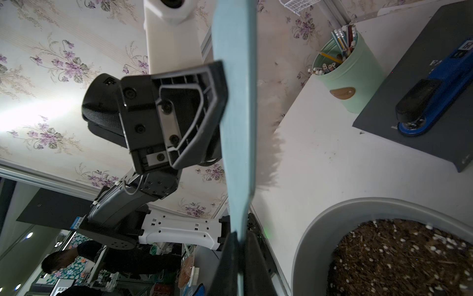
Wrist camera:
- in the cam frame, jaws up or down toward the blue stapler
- Up.
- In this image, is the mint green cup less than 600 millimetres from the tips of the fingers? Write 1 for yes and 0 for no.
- 1
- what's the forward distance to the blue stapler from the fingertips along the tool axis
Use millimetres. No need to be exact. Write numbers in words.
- One hundred eighty-seven millimetres.
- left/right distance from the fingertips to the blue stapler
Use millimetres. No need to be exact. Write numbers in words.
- Right: two hundred eighty-three millimetres.
